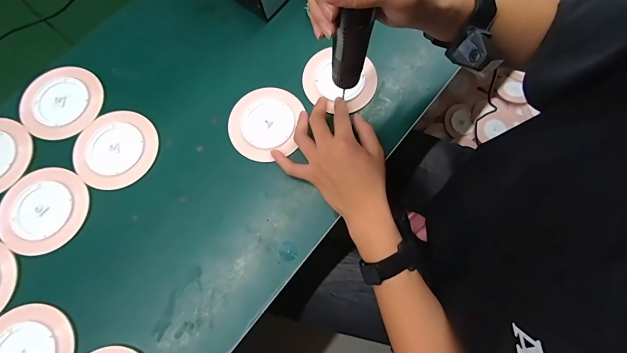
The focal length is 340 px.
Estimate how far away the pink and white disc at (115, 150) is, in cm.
43.3
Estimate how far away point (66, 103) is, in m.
0.44
